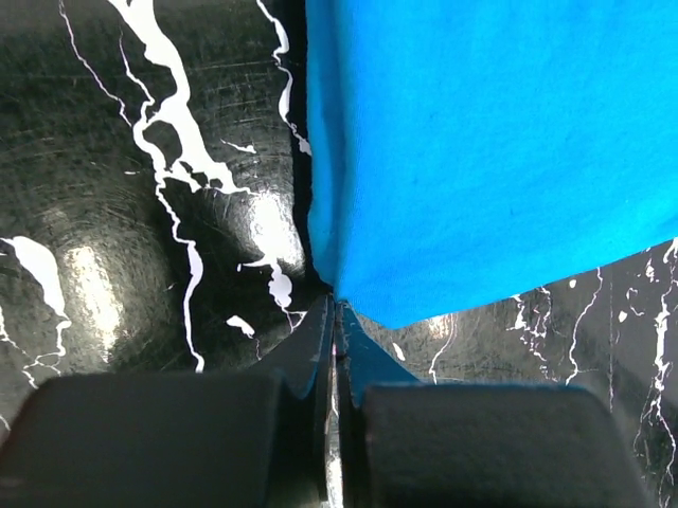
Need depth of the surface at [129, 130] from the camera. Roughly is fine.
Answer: 126 mm
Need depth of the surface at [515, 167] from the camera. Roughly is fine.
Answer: 169 mm
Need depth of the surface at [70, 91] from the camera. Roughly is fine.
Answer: 118 mm
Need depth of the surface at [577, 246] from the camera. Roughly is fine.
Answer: 191 mm
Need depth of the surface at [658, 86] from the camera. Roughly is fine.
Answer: 185 mm
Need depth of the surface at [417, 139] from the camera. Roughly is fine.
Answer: 147 mm
